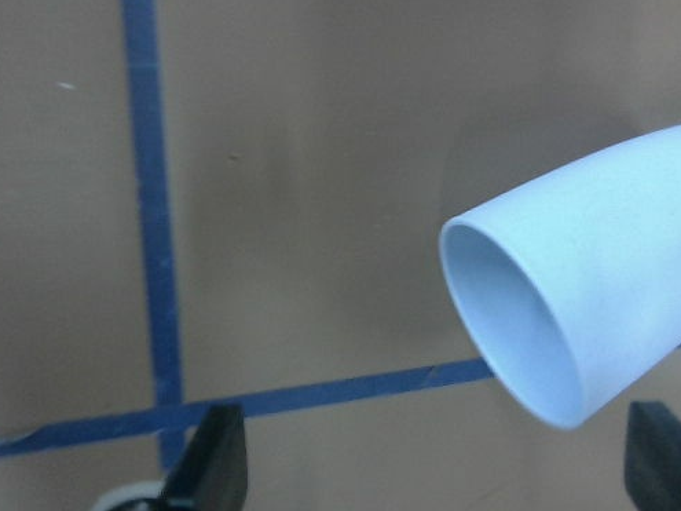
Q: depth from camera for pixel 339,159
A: That's 21.9 cm.
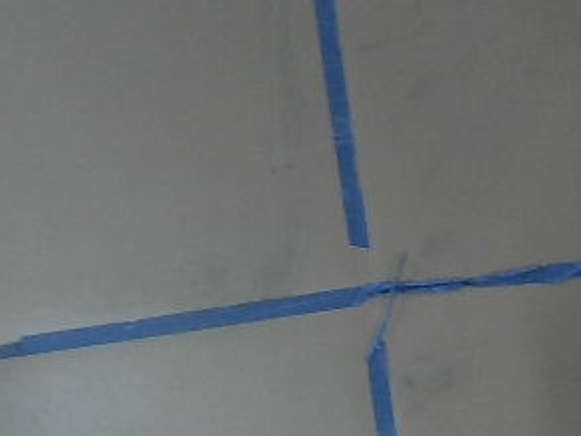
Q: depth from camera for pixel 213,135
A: That's 46.6 cm.
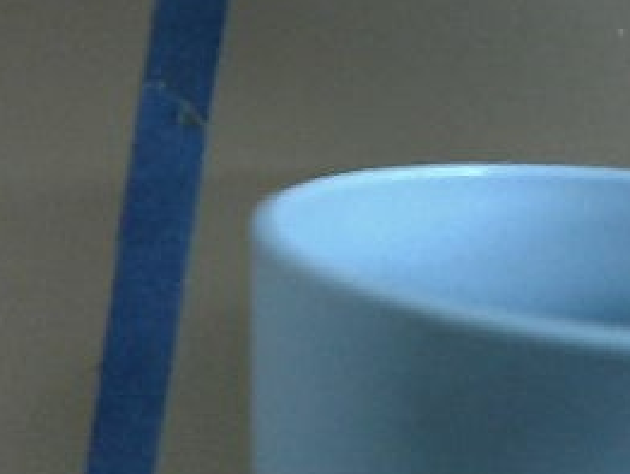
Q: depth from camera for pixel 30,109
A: That's 16.3 cm.
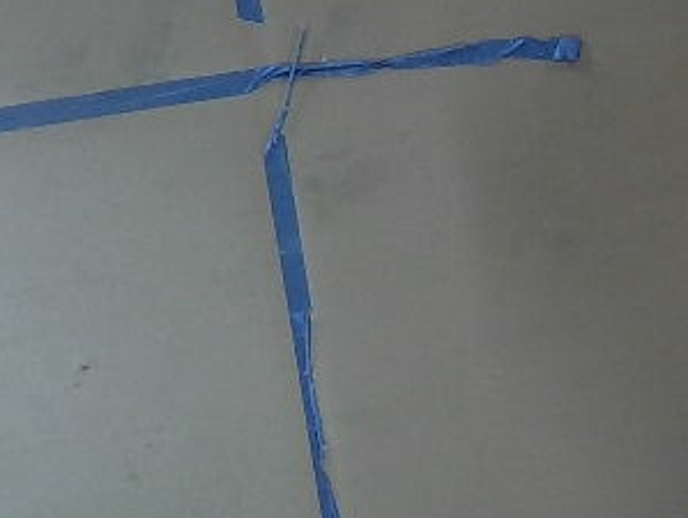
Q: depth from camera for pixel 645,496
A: That's 49.4 cm.
